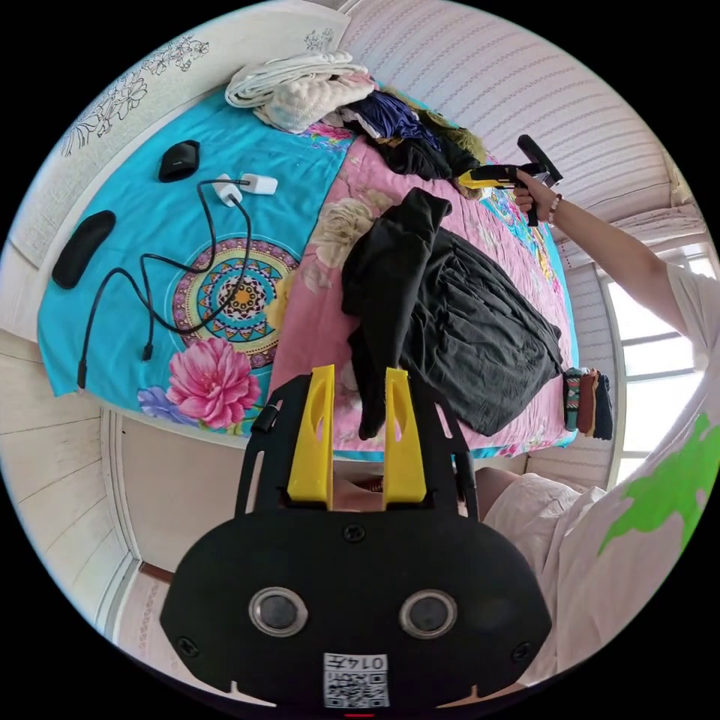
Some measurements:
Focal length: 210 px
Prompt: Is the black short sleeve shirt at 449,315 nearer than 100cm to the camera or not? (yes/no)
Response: yes

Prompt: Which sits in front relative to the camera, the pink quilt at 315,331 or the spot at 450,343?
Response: The pink quilt at 315,331 is nearer the lens.

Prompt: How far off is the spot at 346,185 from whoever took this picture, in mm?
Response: Maybe 404mm.

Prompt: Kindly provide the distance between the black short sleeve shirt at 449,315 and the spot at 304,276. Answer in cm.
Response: Estimated: 31.2cm.

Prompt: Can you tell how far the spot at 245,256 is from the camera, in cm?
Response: Estimated at 29.4cm.

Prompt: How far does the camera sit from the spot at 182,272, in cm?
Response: The spot at 182,272 sits about 24.9cm away.

